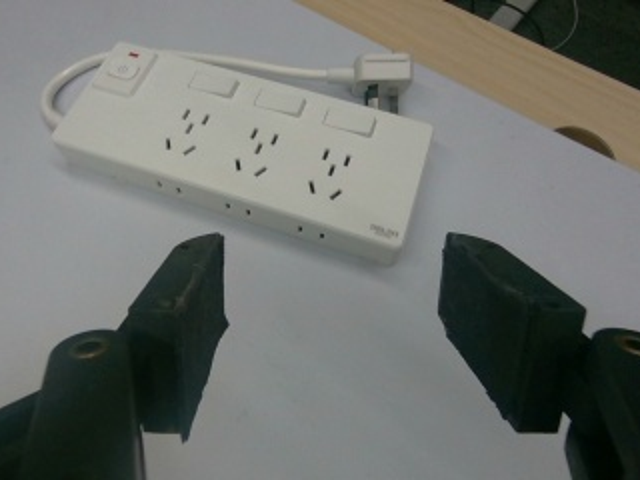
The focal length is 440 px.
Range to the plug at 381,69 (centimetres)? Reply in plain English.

The estimated depth of the plug at 381,69 from the camera is 27 centimetres.

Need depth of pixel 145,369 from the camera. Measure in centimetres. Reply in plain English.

Pixel 145,369 has a depth from the camera of 7 centimetres.

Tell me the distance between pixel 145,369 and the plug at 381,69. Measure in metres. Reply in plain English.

Straight-line distance, pixel 145,369 to the plug at 381,69: 0.24 metres.

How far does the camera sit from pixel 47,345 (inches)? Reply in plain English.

The depth of pixel 47,345 is 9 inches.

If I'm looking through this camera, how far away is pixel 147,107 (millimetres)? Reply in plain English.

Pixel 147,107 lies at roughly 257 millimetres from the camera.

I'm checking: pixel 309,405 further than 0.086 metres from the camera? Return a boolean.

true

